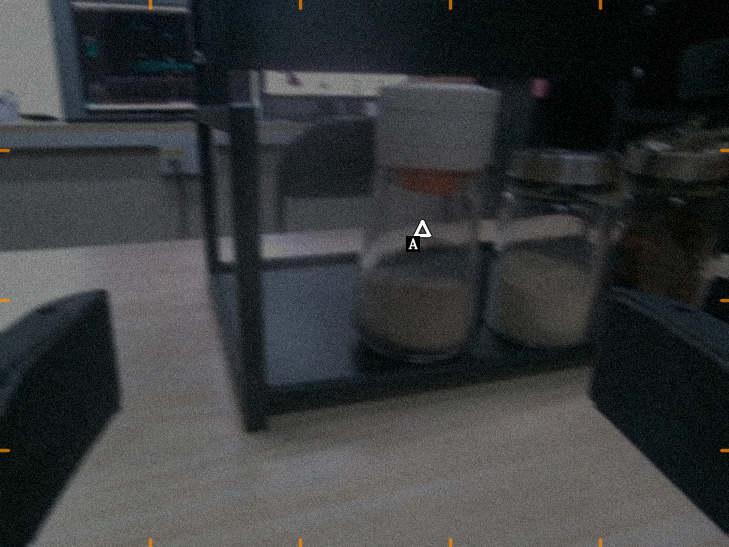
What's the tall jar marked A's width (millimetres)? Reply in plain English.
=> Just about 70 mm.
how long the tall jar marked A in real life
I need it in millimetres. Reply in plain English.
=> 169 mm end to end.
